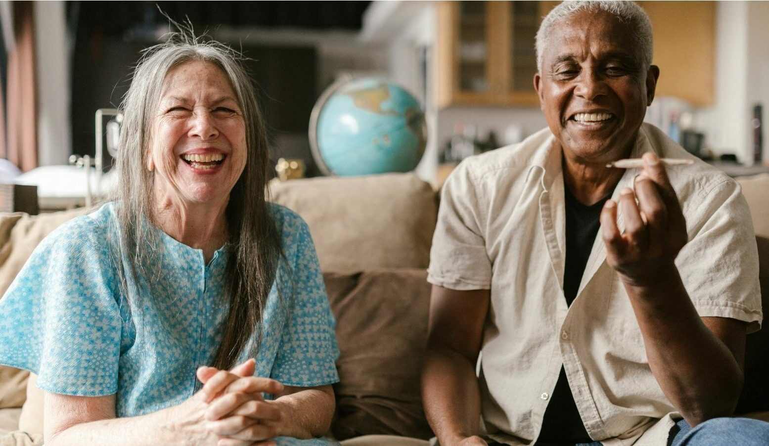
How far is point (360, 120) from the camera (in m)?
2.115
